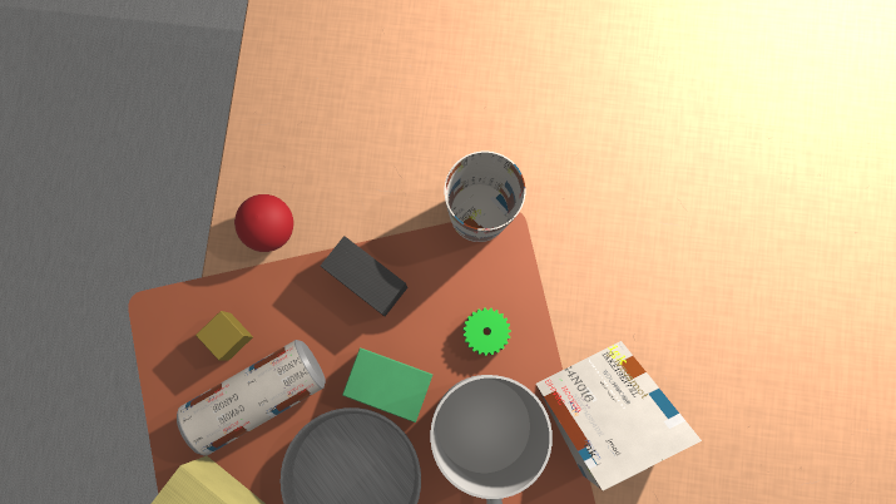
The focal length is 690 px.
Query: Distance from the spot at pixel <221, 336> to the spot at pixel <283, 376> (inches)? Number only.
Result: 3.1
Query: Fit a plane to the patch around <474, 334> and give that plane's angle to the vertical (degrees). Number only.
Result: 89
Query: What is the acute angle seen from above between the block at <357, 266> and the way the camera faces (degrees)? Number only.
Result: 55
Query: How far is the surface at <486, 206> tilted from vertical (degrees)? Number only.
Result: 90
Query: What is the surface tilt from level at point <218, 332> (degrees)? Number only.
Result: 0
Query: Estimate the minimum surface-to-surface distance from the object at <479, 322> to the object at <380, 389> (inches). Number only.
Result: 1.7
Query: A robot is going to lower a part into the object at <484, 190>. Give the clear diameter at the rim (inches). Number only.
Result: 2.7
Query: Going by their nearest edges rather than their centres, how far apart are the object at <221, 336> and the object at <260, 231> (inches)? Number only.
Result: 2.6
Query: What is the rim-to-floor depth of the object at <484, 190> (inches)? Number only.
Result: 3.4
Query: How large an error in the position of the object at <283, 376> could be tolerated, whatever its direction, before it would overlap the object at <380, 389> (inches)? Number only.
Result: 0.8
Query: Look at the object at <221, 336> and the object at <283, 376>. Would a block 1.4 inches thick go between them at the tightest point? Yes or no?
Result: no
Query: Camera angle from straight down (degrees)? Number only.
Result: 10
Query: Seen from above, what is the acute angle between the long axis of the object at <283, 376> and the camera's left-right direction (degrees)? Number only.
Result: 30
